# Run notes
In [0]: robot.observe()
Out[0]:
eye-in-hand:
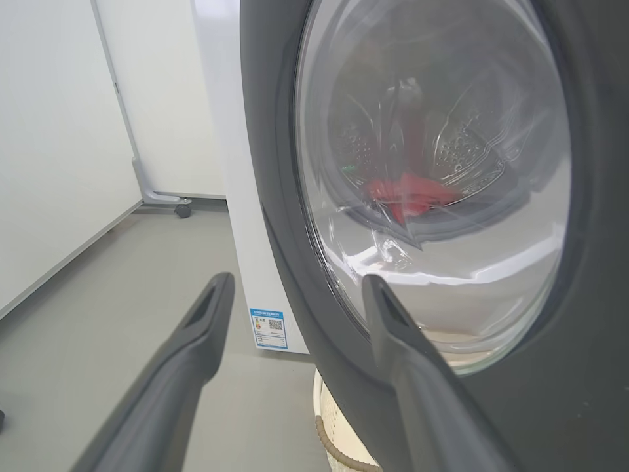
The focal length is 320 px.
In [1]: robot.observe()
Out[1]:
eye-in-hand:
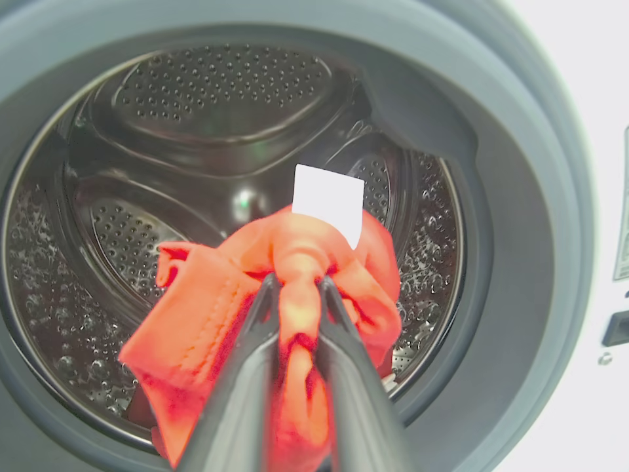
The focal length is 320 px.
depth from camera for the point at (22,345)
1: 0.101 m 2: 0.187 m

2: 0.187 m

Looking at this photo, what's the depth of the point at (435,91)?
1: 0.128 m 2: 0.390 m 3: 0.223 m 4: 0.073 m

1: 0.128 m

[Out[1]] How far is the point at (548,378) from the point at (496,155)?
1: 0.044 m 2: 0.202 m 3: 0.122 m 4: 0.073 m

3: 0.122 m

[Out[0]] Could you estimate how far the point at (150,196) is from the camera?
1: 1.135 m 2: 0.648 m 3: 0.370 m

1: 1.135 m

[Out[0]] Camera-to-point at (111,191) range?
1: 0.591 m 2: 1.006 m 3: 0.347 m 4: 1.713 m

2: 1.006 m

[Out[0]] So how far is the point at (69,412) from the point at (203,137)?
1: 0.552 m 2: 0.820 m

2: 0.820 m

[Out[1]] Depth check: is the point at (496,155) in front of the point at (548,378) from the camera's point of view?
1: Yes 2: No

1: Yes

